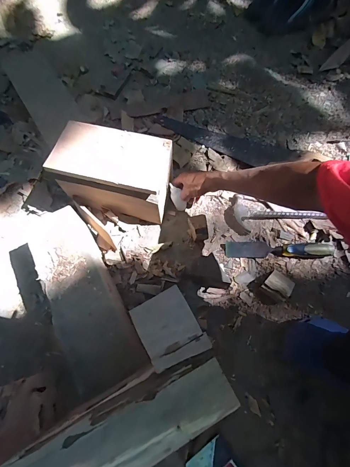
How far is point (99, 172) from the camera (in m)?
0.55
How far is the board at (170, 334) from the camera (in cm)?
27.8
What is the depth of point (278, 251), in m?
0.59
